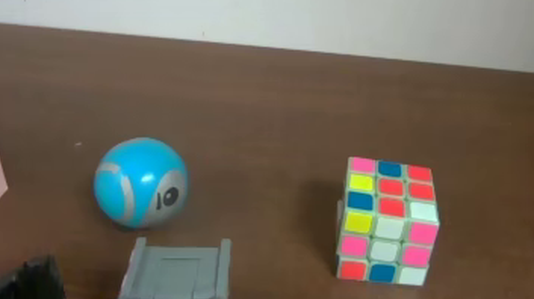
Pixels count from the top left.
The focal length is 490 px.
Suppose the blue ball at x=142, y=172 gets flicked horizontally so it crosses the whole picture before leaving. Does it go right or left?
right
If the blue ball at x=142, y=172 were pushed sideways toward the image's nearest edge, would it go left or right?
left
